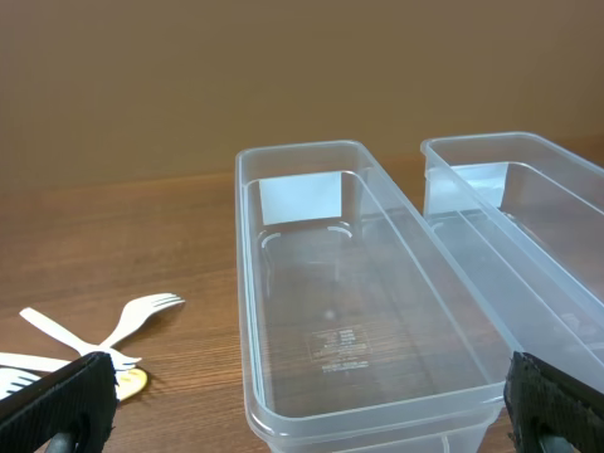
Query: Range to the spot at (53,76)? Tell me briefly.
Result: The range from the camera to the spot at (53,76) is 51.6cm.
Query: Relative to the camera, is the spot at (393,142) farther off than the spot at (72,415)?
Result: yes
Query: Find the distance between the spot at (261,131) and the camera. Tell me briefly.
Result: From the viewpoint of this photo, the spot at (261,131) is 59.4cm away.
